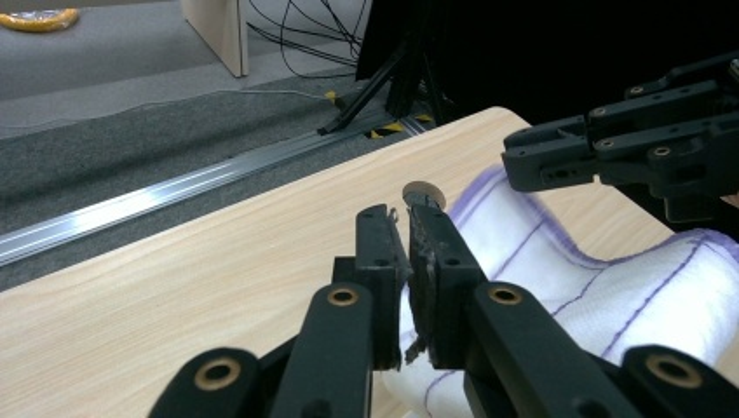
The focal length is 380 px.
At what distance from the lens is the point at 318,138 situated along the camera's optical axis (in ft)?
4.51

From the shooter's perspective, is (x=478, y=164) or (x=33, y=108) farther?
(x=33, y=108)

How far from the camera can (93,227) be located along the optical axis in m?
0.97

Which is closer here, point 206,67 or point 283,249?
point 283,249

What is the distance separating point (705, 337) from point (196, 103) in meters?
1.53

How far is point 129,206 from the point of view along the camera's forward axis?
3.394 feet

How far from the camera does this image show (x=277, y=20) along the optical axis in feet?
5.95

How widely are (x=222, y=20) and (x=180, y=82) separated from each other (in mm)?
288

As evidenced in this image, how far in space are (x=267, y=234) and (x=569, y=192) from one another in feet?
1.19

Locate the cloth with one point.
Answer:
[558,262]

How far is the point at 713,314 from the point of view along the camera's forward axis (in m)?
0.11

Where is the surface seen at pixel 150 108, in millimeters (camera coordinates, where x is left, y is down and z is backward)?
(765, -352, -1314)

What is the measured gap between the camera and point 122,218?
3.319 ft

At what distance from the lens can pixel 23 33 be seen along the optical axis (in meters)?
1.43

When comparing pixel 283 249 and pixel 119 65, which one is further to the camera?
pixel 119 65

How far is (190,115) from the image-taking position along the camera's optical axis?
52.36 inches

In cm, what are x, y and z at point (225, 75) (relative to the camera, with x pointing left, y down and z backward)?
(58.1, -54.0, -152.1)

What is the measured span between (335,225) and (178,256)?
0.14m
